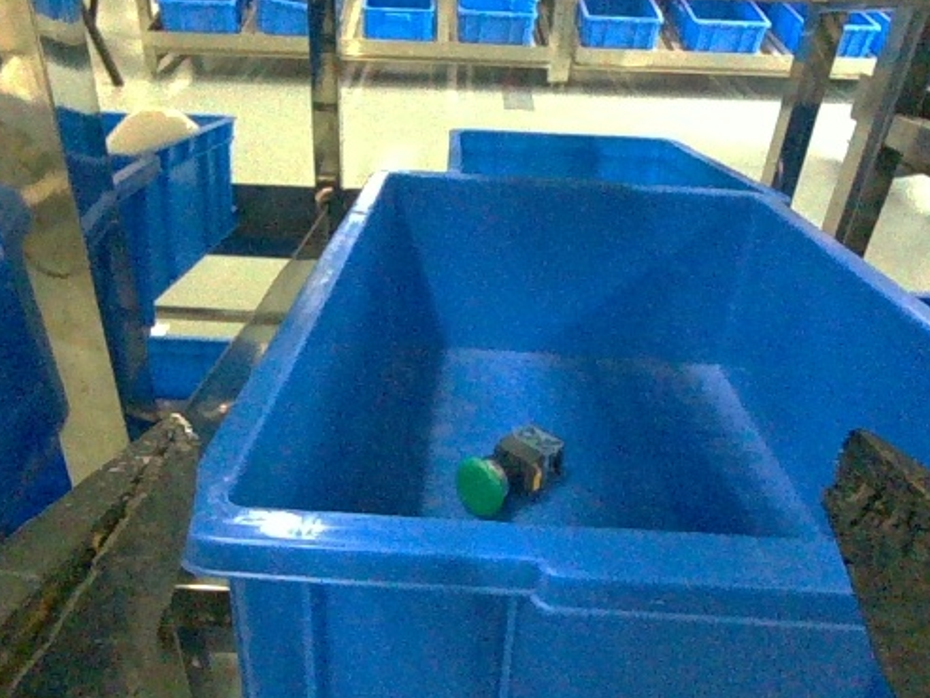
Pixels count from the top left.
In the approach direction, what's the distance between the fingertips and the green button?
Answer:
about 28 cm
